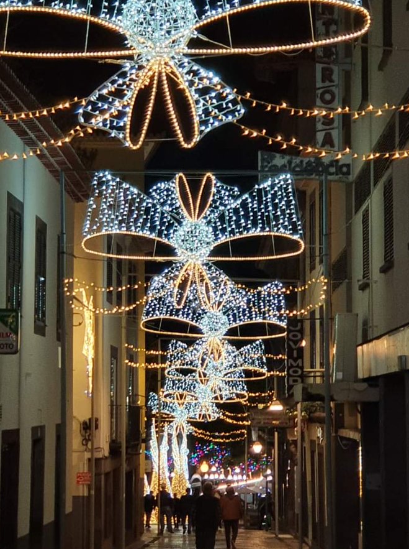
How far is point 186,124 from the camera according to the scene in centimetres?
1402

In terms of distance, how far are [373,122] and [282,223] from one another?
3068mm

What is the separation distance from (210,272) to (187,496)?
22167 millimetres

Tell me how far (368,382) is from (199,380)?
1039 inches

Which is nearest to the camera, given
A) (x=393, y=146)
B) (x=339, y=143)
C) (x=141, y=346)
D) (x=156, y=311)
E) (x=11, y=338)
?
(x=11, y=338)

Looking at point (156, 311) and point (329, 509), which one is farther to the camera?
point (156, 311)

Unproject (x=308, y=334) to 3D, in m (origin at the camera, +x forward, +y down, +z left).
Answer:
(44.73, 2.00, -3.50)

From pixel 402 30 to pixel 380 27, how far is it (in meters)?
3.31

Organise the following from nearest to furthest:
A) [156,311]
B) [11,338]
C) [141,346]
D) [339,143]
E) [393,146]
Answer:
[11,338]
[393,146]
[339,143]
[156,311]
[141,346]

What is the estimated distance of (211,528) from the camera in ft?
88.6

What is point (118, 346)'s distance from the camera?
45.3 meters

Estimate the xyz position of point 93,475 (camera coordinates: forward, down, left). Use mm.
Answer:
(34426, 5191, 2869)

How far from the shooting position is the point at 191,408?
228ft

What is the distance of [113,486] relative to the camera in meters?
44.3

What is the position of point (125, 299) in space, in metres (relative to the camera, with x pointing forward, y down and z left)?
(46.36, 0.89, 2.77)

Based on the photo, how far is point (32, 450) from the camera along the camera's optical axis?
2585 centimetres

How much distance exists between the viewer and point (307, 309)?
3837 centimetres

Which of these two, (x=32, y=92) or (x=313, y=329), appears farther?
(x=313, y=329)

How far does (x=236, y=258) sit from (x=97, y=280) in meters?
14.3

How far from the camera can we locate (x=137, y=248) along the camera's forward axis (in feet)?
170

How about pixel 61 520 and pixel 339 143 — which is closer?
pixel 61 520

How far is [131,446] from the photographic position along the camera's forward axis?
158ft

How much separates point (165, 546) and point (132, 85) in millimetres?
35352
